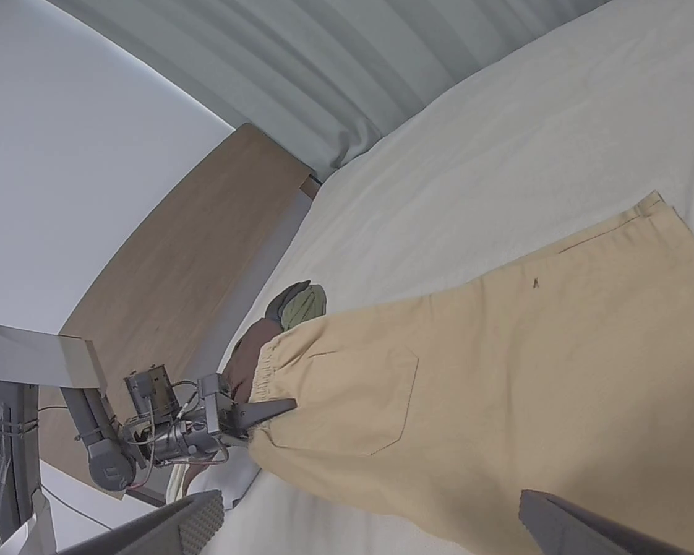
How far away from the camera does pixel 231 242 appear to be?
1.19 meters

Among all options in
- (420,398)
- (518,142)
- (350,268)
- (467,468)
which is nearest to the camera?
(467,468)

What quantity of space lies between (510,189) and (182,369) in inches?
39.15

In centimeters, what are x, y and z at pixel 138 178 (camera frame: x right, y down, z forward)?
(-78.7, -39.8, 110.7)

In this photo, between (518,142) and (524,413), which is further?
(518,142)

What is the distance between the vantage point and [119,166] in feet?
3.53

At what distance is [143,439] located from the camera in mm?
345

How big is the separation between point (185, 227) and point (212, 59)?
741mm

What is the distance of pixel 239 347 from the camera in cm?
72.8

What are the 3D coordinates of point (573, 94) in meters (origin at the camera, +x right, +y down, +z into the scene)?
(0.367, -0.323, 0.435)

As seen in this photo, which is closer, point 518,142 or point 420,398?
point 420,398

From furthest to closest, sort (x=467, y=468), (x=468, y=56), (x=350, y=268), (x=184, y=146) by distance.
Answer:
1. (x=184, y=146)
2. (x=468, y=56)
3. (x=350, y=268)
4. (x=467, y=468)

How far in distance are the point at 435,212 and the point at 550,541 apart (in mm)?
506

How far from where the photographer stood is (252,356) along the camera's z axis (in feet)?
2.07

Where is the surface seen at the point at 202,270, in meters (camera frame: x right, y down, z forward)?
(-0.506, -0.034, 1.089)

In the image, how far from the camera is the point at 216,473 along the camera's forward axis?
1.511ft

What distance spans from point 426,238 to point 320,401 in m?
0.29

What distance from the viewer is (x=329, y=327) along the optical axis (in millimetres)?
384

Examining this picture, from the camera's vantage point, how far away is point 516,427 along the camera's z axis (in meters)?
0.19

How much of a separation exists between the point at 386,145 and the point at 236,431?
1071 millimetres

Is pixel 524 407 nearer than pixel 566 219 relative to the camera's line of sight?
Yes

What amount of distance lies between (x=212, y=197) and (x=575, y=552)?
135.3 cm

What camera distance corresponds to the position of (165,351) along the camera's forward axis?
920 millimetres
